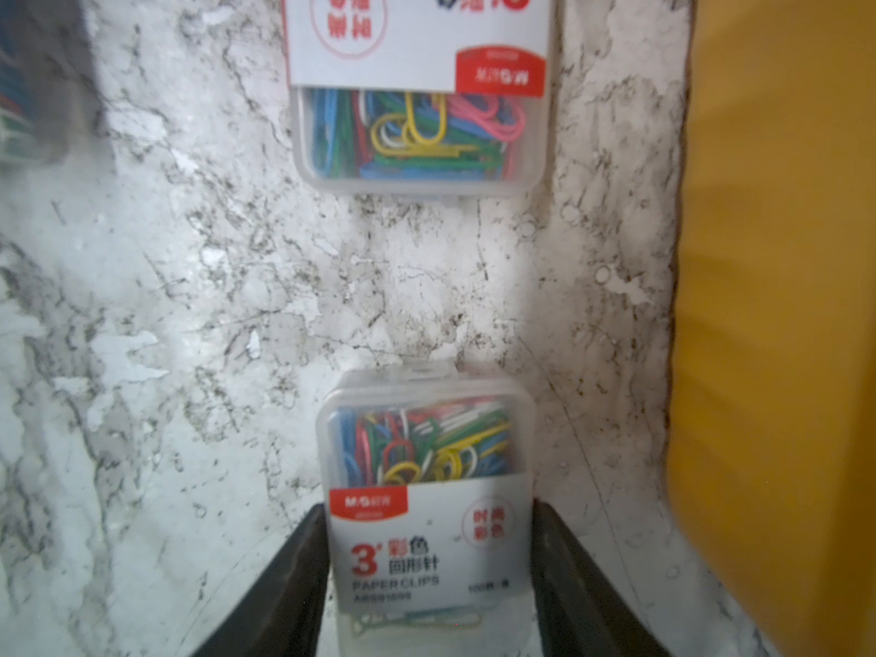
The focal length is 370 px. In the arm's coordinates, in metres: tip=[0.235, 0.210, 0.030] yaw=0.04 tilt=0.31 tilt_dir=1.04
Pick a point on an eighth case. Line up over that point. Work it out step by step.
Eighth case: at (430, 500)
Spot straight below the gripper: (434, 528)
Offset right in the picture ≈ -0.002 m
Offset up in the picture ≈ 0.013 m
Picture right, in the arm's axes = (cos(yaw), sin(yaw)) = (cos(0.04), sin(0.04)) = (0.999, 0.040)
Picture up, in the arm's axes = (-sin(yaw), cos(yaw)) = (-0.040, 0.999)
Move = offset right * picture right + offset up * picture up = -0.002 * (0.999, 0.040) + 0.013 * (-0.040, 0.999) = (-0.003, 0.013) m
Goal = tip + move = (0.235, 0.210) + (-0.003, 0.013) = (0.232, 0.223) m
Length of the move = sqrt((-0.003)^2 + 0.013^2) = 0.013 m
Lined up before the move (within 0.02 m)? 0.013 < 0.02, so yes
